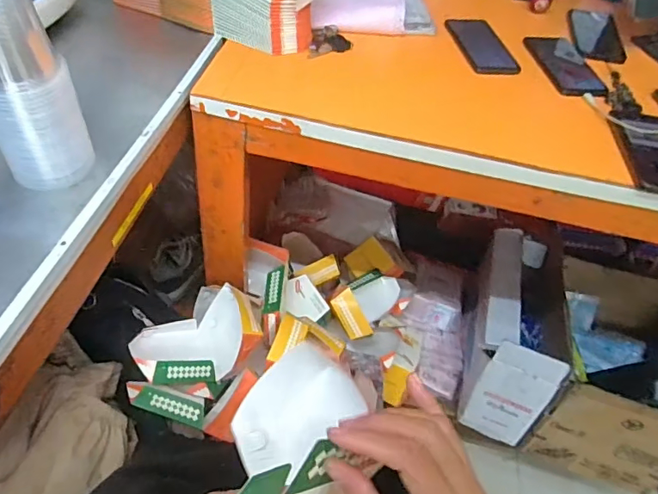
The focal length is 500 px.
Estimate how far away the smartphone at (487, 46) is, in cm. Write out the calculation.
Edge pixels: (445, 20), (520, 71)
Physical size parallel to the image plane ≈ 14.7 cm
Apparent size = √((520 − 445)² + (71 − 20)²) = 91 px
Depth = focal length × physical size ÷ apparent size = 500 × 14.7 ÷ 91 = 80.8 cm
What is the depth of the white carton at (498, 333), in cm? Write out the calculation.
Edge pixels: (526, 236), (505, 445)
Physical size parallel to the image plane ≈ 45.7 cm
Apparent size = √((526 − 505)² + (445 − 236)²) = 210 px
Depth = focal length × physical size ÷ apparent size = 500 × 45.7 ÷ 210 = 108.8 cm
